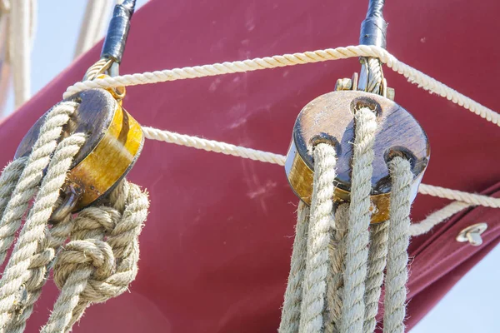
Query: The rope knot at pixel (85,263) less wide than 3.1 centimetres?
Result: No
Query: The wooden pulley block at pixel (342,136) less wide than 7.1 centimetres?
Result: No
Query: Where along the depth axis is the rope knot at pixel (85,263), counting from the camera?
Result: 101.7 centimetres
